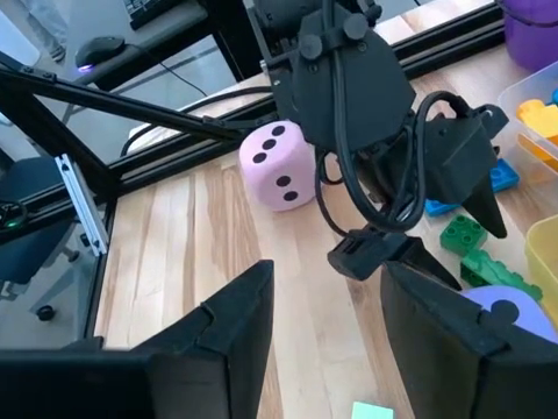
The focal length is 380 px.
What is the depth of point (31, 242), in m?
1.192
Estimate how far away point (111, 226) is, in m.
0.576
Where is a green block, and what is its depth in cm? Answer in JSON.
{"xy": [464, 234], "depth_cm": 35.7}
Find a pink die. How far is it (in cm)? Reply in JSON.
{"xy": [276, 155], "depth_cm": 42.0}
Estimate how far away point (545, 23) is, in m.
0.380
